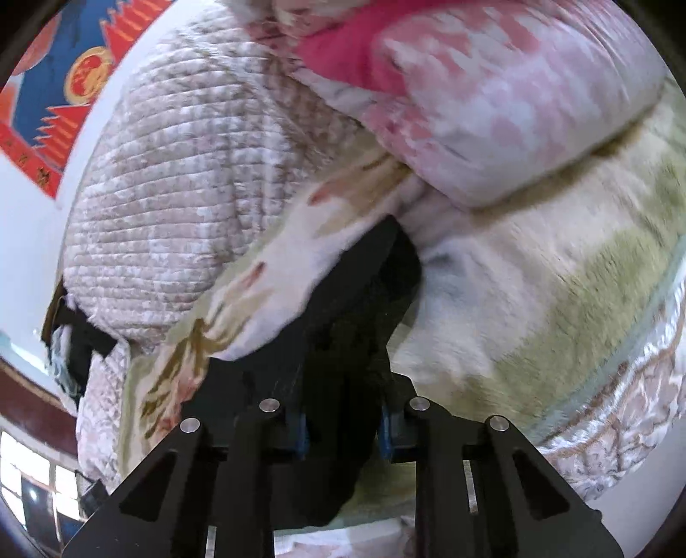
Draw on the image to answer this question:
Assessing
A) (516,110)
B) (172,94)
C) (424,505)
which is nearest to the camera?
(424,505)

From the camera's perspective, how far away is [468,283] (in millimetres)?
167

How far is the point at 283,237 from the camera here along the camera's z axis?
423 millimetres

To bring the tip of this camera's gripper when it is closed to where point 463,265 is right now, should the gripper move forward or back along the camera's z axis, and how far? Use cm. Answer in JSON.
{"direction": "forward", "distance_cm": 4.7}

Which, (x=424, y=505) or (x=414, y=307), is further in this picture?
(x=414, y=307)

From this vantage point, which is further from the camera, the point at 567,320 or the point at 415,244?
the point at 415,244

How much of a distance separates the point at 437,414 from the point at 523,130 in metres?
0.145

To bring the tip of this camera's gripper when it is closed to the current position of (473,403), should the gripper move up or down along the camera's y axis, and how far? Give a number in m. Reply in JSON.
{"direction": "down", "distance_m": 0.033}

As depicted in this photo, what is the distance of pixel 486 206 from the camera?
176 millimetres

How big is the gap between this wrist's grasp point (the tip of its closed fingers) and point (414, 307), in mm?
81

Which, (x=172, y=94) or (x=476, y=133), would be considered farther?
(x=172, y=94)

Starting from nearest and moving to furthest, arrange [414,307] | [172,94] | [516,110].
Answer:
1. [516,110]
2. [414,307]
3. [172,94]

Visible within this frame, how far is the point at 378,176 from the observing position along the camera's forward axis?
1.065 ft

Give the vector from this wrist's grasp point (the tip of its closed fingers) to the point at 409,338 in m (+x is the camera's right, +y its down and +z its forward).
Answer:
(0.046, -0.001, 0.050)

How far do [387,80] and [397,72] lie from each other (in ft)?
0.090

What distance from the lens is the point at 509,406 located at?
0.386 ft

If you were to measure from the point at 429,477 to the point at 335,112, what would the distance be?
1.711ft

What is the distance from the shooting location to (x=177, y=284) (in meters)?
0.547

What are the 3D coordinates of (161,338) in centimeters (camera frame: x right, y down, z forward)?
(-53.5, 15.2, 64.3)

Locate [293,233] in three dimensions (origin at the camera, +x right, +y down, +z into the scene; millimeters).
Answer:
(-71, -80, 382)

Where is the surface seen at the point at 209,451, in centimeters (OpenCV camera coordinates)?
(-4.0, 5.0, 6.2)

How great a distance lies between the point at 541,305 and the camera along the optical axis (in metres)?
0.121

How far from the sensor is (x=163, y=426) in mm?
413

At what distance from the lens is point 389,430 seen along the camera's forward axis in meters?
0.070

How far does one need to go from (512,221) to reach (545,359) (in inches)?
3.86

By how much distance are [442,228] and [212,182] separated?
425 millimetres

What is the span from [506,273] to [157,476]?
7.70 inches
